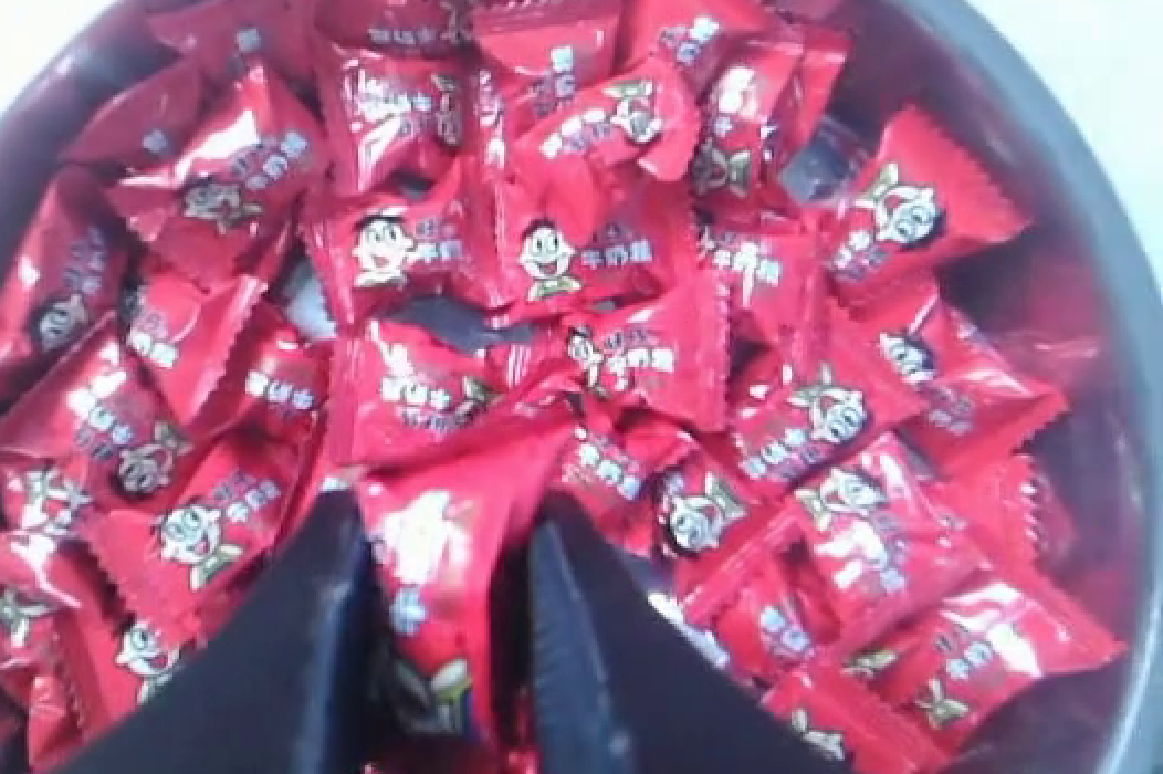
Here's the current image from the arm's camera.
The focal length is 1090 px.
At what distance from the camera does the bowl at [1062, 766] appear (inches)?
7.3 in

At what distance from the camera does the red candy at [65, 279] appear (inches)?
7.9 in

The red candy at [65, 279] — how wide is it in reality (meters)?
0.018 m

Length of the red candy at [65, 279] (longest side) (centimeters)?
3.9 cm

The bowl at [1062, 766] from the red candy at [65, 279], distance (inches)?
7.6 in

